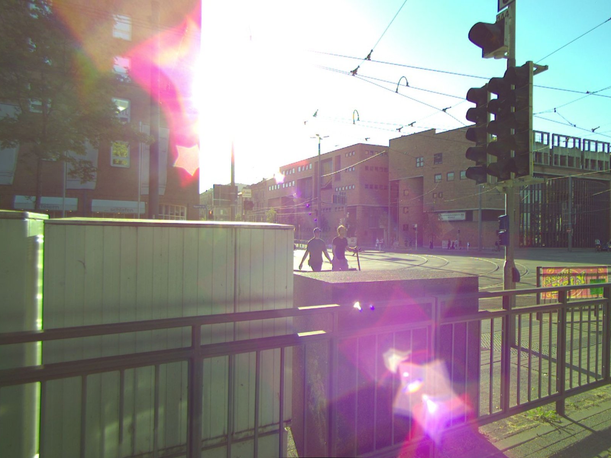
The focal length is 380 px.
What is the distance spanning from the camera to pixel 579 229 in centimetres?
6396

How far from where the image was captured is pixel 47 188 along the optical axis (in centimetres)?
2404

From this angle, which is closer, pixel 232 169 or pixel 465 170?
pixel 465 170

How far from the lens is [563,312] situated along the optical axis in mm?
7495

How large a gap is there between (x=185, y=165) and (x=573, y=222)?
6628 centimetres

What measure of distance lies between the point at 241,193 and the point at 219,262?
8.67 meters

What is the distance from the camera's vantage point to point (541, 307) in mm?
7990

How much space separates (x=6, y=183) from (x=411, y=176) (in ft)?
207

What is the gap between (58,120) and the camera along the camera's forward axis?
12.3 meters

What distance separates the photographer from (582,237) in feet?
211

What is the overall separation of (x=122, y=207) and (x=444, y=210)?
5506cm

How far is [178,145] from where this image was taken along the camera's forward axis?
1082 inches

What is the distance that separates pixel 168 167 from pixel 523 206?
196 ft

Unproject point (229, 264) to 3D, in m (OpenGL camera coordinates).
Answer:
(-4.20, -1.92, -21.15)

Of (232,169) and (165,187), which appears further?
(232,169)

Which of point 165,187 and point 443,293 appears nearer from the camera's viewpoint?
point 443,293

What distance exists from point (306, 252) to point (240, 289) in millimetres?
2293

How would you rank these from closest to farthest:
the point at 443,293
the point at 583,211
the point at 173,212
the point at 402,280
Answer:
the point at 443,293 → the point at 402,280 → the point at 173,212 → the point at 583,211

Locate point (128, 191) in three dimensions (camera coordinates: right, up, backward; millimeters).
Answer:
(-11933, 2422, -26134)

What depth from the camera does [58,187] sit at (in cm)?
2434

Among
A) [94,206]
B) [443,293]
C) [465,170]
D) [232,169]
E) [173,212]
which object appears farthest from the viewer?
[232,169]

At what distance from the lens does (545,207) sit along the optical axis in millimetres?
63134

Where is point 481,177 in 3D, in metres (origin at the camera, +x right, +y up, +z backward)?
(2.45, 0.69, -5.13)
